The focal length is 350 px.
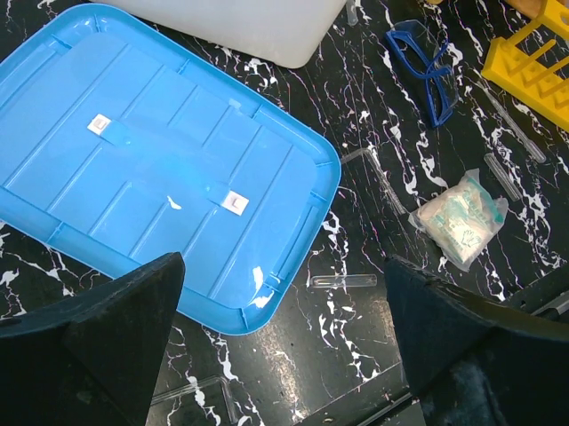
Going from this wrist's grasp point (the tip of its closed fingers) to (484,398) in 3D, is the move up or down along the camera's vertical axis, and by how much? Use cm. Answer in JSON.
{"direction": "down", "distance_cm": 2.0}

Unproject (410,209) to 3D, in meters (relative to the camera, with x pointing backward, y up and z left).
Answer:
(-0.432, 0.008, -0.155)

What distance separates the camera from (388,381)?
38.0cm

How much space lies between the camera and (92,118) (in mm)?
340

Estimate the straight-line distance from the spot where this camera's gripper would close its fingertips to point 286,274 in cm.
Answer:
21.5

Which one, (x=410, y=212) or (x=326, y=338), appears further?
(x=410, y=212)

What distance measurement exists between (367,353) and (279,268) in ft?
0.443

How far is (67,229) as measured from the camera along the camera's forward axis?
315 millimetres

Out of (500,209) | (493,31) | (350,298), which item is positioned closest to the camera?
(350,298)

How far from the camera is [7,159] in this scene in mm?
312

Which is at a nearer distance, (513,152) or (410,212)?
(410,212)

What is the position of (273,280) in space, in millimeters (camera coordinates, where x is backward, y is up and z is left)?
(-356, -65, 13)

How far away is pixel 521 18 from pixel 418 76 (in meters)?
0.290

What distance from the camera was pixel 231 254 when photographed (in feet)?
1.143

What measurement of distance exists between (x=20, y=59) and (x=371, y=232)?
0.403m

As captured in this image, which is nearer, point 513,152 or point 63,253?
point 63,253

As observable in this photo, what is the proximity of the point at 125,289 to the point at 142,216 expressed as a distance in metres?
0.253

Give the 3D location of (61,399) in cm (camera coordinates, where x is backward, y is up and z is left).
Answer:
(-7.0, -3.8, 4.6)

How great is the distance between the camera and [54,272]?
309 mm

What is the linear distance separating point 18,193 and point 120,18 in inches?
8.30

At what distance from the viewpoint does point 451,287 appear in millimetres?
102

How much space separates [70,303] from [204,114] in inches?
12.51

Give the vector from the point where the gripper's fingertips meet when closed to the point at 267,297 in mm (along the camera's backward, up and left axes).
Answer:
(-201, -63, 17)

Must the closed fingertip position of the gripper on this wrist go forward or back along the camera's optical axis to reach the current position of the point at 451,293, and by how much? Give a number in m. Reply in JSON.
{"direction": "back", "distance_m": 0.052}

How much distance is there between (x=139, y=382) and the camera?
0.106 meters

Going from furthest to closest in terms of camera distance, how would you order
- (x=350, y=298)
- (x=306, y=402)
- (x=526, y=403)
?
(x=350, y=298) → (x=306, y=402) → (x=526, y=403)

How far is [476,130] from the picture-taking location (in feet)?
1.623
